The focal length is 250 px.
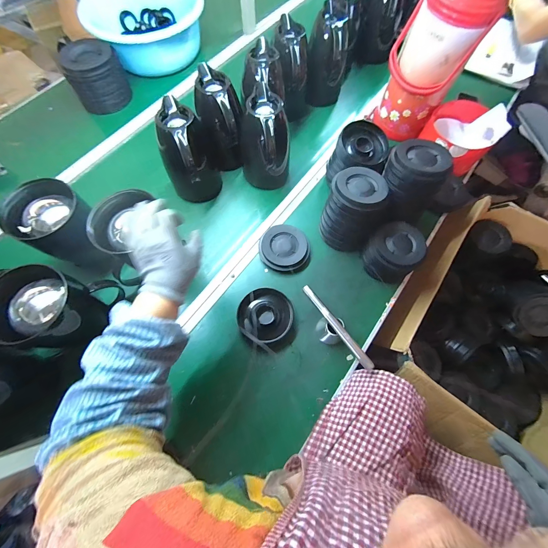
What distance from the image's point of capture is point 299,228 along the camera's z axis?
0.655 m

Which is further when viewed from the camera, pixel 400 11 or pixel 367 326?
pixel 400 11

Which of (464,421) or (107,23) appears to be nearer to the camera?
(464,421)

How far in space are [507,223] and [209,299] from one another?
921 millimetres

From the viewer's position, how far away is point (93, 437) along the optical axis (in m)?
0.267

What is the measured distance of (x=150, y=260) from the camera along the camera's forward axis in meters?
0.359

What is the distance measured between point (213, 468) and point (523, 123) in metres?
1.365

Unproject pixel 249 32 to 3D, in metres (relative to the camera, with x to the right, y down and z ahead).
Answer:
(-0.087, -0.880, 0.934)

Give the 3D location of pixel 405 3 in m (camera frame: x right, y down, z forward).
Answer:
(0.407, -0.832, 0.789)

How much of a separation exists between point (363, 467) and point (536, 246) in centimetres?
88.9

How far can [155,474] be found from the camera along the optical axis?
0.765 ft

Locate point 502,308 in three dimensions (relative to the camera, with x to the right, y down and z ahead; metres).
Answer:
(0.695, 0.106, 0.766)

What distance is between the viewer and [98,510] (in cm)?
19.2

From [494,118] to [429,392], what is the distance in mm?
706

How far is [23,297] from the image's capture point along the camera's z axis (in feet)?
1.392

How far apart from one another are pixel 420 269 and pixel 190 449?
682 millimetres

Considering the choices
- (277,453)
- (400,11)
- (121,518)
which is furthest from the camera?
(400,11)

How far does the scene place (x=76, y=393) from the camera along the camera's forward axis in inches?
11.49

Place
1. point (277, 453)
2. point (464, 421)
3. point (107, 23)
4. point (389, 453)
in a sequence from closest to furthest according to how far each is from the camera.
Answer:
1. point (389, 453)
2. point (277, 453)
3. point (464, 421)
4. point (107, 23)

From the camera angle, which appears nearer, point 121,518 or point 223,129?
point 121,518

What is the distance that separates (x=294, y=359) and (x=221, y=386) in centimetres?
16.3

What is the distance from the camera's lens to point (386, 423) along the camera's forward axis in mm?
426

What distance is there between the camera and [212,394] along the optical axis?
516 millimetres
